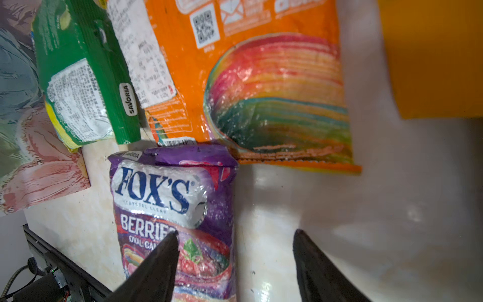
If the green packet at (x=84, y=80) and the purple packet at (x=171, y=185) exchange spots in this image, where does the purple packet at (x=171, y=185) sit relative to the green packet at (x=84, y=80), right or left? Left
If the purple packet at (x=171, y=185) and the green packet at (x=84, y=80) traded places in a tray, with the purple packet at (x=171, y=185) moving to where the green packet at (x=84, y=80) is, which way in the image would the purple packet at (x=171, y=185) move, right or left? Left
